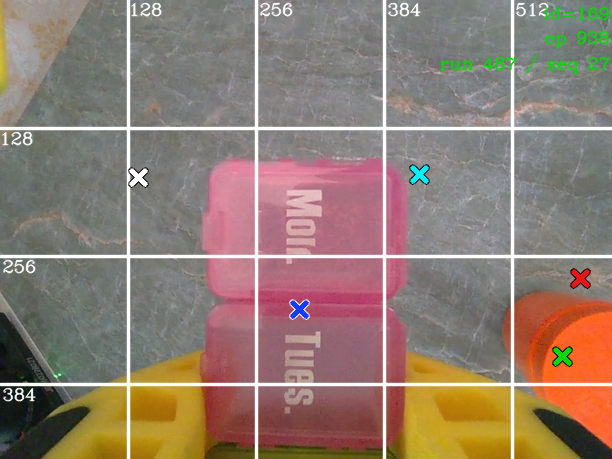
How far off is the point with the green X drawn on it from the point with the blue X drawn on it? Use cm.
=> 11.3
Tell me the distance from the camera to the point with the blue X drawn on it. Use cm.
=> 7.3
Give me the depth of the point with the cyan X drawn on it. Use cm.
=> 26.5
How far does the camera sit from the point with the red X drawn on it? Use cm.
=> 22.3
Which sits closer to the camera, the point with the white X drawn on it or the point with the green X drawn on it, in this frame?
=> point with the green X drawn on it
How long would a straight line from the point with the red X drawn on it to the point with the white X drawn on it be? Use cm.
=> 36.5
